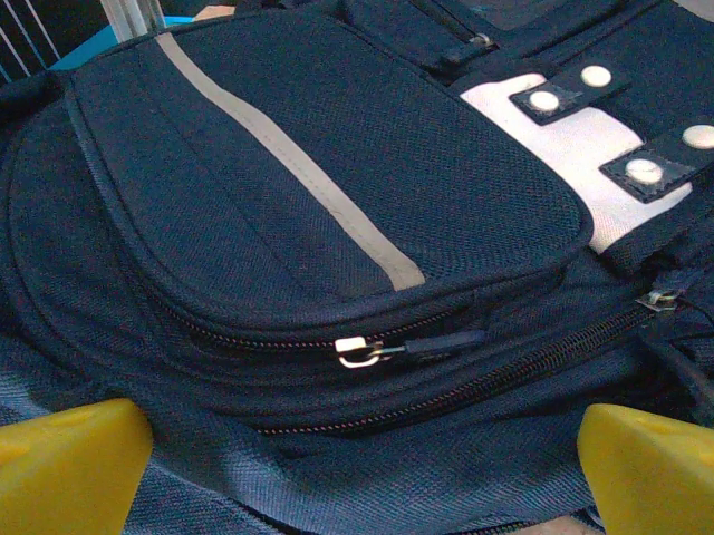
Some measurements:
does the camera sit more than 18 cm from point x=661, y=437 nope
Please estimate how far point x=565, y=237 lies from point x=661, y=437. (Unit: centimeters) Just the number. 7.7
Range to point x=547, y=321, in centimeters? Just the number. 13.5
